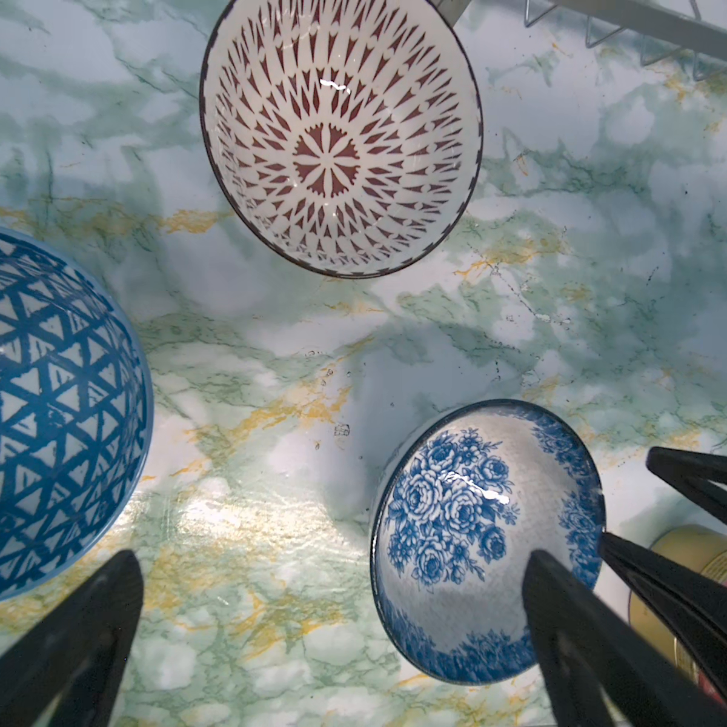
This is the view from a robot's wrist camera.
the brown-patterned bowl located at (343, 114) lateral displacement from the jaws ... 0.010 m to the right
forward distance from the jaw tips along the gripper's pointing direction to the brown-patterned bowl ... 0.165 m
wrist-cam vertical offset from the tool axis to the brown-patterned bowl ... 0.091 m up
